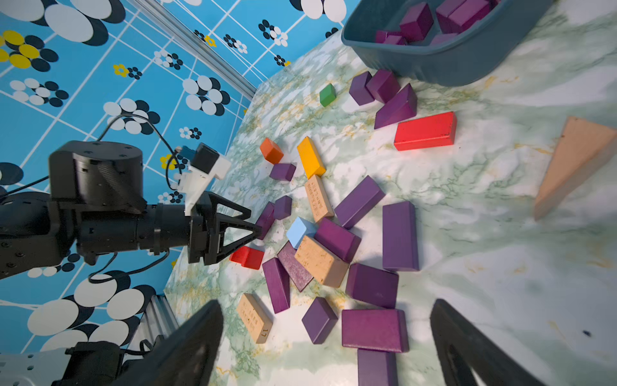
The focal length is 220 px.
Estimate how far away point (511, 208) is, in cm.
16.8
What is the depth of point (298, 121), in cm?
45.6
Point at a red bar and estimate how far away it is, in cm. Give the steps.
Location: (424, 132)
Edge pixels: (423, 117), (427, 148)
Apparent span = sqrt((427 - 423)**2 + (148 - 117)**2) = 31 px
True span ~ 3.2 cm
Depth = focal length * true span / apparent span = 220 * 3.2 / 31 = 22.7 cm
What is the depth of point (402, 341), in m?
0.169
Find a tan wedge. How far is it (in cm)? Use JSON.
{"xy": [574, 157], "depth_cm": 13.4}
